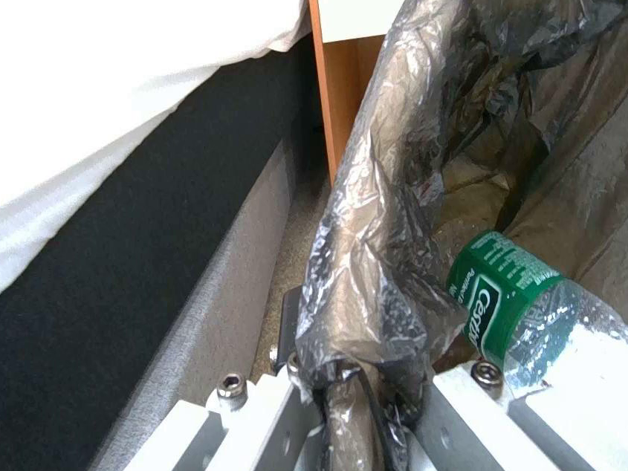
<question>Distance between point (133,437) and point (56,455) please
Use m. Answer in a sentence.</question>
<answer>The distance from point (133,437) to point (56,455) is 0.07 m.</answer>
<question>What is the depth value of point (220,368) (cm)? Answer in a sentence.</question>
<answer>Point (220,368) appears at a camera distance of 46 cm.</answer>
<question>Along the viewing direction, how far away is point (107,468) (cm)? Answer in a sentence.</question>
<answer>The distance between the lens and point (107,468) is 31 cm.</answer>
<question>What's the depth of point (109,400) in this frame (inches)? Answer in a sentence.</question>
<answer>The distance between the lens and point (109,400) is 12 in.</answer>
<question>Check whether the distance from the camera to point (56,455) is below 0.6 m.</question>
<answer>yes</answer>
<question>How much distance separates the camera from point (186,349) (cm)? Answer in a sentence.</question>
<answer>Point (186,349) sits 39 cm from the camera.</answer>
